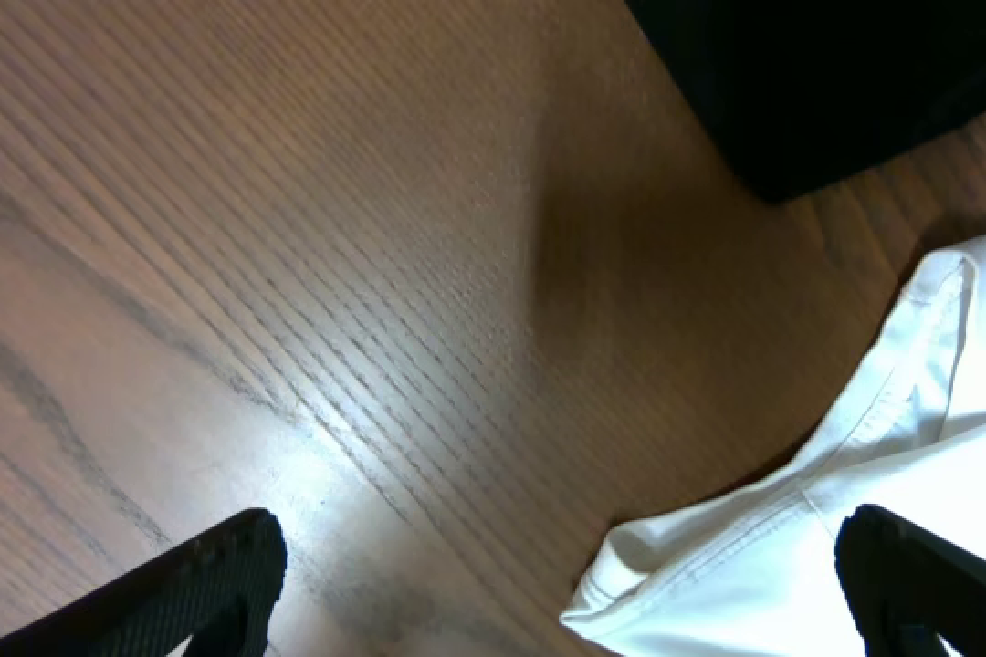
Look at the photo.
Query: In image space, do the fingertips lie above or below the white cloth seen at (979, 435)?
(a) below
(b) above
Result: (a)
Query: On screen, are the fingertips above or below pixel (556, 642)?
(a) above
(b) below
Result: (a)
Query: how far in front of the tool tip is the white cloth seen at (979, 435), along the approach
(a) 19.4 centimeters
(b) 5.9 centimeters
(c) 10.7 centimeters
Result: (c)
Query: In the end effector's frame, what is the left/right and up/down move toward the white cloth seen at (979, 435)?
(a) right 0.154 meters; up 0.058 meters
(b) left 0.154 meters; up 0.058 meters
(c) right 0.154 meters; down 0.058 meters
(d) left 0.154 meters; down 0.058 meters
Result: (c)
